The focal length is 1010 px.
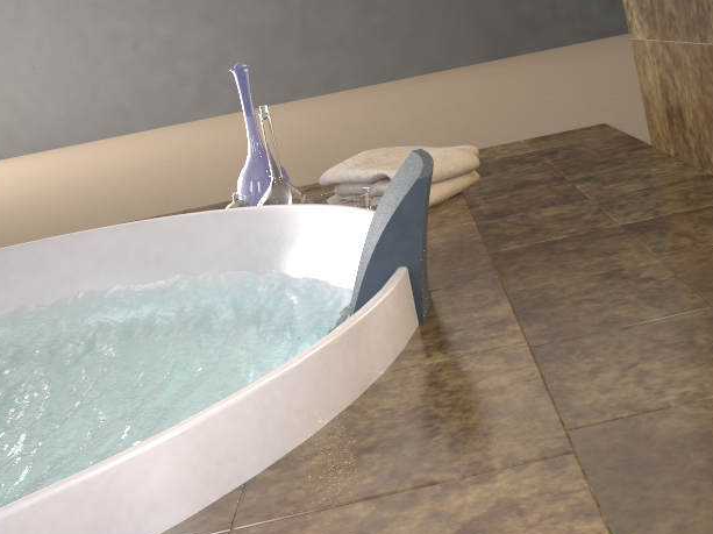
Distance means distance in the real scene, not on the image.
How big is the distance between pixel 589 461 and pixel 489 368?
159 millimetres

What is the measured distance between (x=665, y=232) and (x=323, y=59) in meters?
7.58

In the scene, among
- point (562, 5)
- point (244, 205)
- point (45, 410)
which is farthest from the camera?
point (562, 5)

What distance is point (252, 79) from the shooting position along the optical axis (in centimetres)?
953

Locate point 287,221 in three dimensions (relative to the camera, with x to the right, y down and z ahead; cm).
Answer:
(-15, -10, 227)

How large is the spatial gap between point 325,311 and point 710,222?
0.89 metres

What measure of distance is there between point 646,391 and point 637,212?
3.45ft

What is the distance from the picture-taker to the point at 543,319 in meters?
1.82

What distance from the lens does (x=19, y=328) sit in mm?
2292

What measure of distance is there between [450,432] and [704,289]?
0.82m

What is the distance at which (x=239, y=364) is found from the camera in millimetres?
1674

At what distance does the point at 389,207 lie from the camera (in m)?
1.71

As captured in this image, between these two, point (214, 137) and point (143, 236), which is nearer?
point (143, 236)

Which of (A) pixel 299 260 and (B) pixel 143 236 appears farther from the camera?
(B) pixel 143 236

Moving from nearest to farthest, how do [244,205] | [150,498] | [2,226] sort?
[150,498] < [244,205] < [2,226]

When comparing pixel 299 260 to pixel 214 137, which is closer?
pixel 299 260

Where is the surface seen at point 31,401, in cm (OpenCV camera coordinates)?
(-51, 20, 175)

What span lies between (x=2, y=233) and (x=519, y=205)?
8.62 ft

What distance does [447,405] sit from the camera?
1.22 metres

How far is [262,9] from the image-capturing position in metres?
9.37

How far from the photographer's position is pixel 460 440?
1.12m

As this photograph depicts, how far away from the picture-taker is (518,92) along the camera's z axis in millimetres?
5891

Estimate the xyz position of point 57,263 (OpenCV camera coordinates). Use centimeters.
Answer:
(-71, -2, 255)
